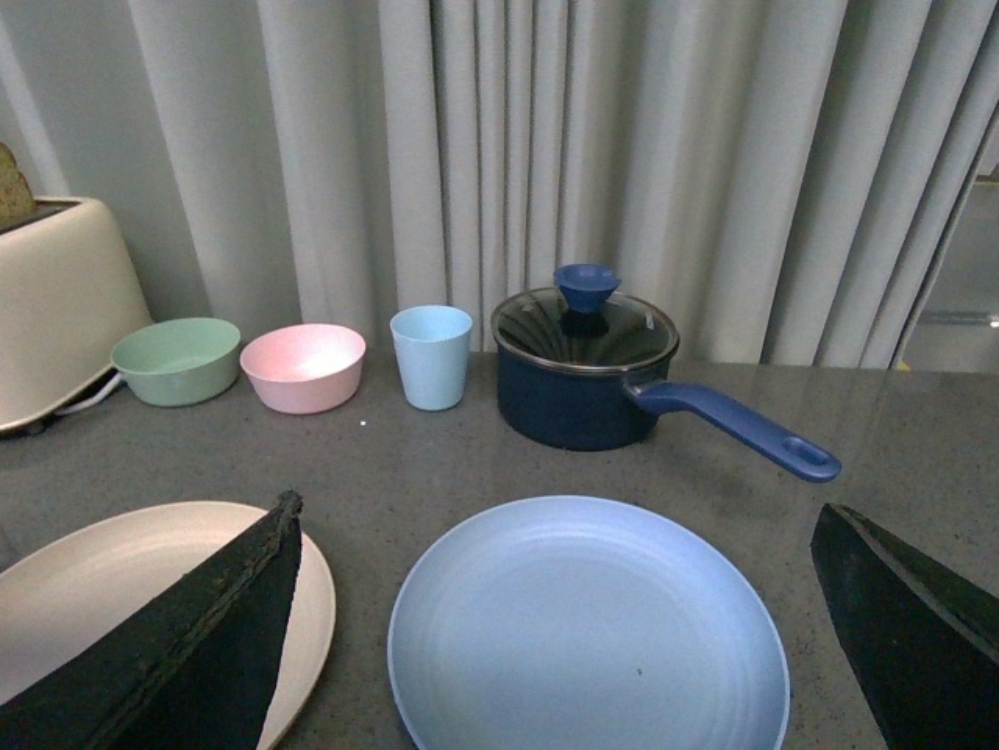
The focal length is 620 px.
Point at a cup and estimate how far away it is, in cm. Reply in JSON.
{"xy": [431, 374], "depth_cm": 58.2}
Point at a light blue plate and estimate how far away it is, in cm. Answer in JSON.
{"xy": [573, 624], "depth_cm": 38.8}
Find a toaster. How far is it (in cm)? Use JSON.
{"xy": [71, 292], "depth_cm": 58.3}
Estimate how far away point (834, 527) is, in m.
0.10
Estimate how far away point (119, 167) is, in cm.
64.9
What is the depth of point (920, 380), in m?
0.68
